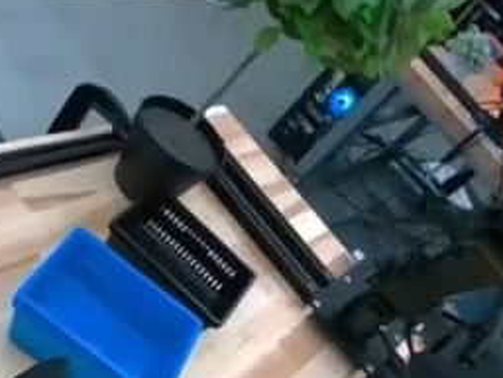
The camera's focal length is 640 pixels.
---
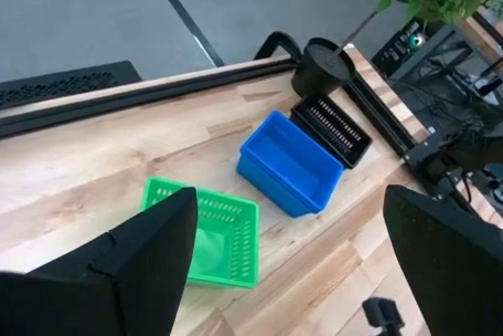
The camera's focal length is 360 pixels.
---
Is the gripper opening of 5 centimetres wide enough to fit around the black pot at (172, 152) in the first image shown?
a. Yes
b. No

b. No

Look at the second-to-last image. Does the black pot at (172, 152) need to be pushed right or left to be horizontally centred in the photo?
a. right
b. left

a. right

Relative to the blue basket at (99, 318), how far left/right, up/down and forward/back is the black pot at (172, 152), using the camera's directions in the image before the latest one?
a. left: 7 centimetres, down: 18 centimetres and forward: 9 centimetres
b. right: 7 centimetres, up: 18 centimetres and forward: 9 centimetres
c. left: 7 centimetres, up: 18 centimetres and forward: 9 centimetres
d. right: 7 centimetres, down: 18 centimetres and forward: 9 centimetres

b. right: 7 centimetres, up: 18 centimetres and forward: 9 centimetres

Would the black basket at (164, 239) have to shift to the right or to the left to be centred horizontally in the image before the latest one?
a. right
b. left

a. right

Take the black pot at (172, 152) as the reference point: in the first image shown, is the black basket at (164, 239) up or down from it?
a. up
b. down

b. down

